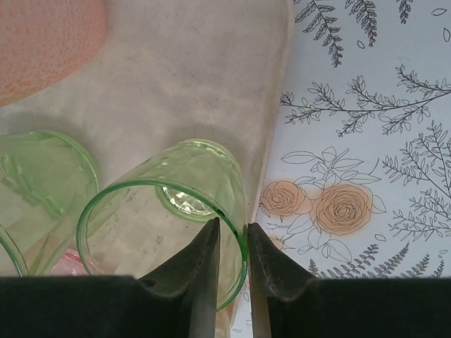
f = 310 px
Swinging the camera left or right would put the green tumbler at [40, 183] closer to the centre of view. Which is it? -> Left.
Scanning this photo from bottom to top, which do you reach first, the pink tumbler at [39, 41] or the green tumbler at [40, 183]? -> The green tumbler.
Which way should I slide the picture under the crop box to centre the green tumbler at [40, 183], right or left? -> Right.
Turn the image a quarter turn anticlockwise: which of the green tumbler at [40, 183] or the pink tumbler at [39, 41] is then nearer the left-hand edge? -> The pink tumbler.
